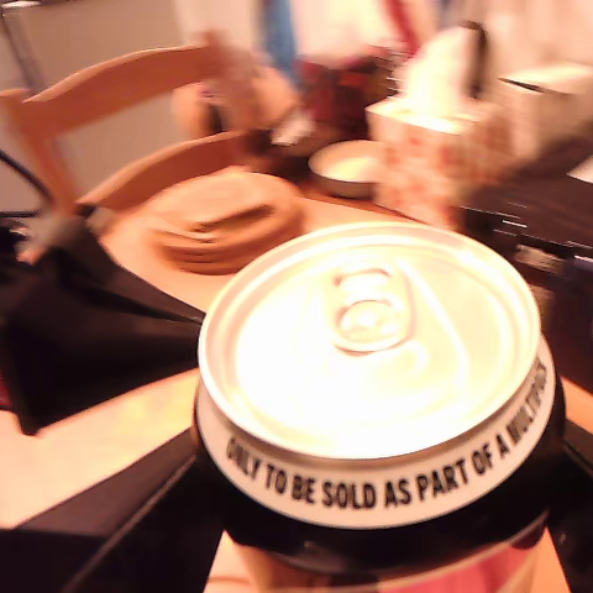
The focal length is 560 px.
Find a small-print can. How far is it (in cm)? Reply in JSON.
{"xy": [381, 414], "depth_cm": 7.3}
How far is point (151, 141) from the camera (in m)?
1.620
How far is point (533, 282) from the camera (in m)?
0.443
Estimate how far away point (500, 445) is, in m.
0.074
